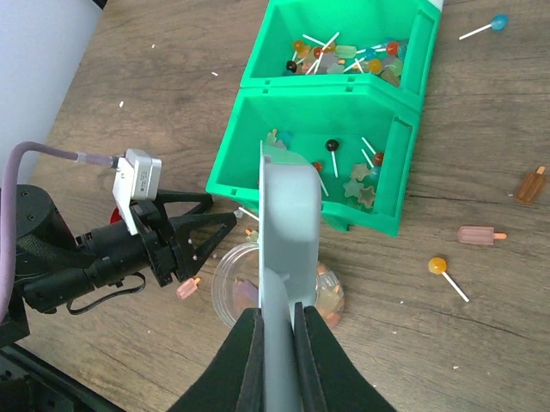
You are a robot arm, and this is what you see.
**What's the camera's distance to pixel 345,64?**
Approximately 40.2 cm

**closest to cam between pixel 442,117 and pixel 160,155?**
Pixel 442,117

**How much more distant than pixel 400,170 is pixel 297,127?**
Approximately 8.9 cm

